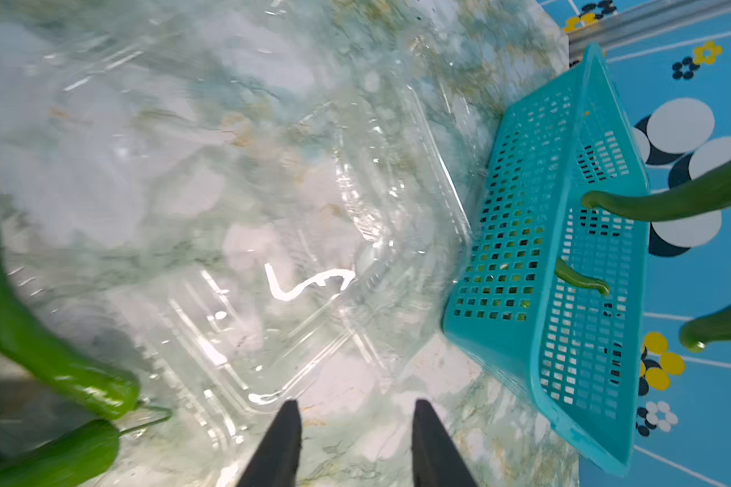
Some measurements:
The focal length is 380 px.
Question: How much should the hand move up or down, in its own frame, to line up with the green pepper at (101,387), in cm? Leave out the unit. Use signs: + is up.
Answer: -5.3

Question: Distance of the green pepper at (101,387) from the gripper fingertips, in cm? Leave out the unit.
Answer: 13.1

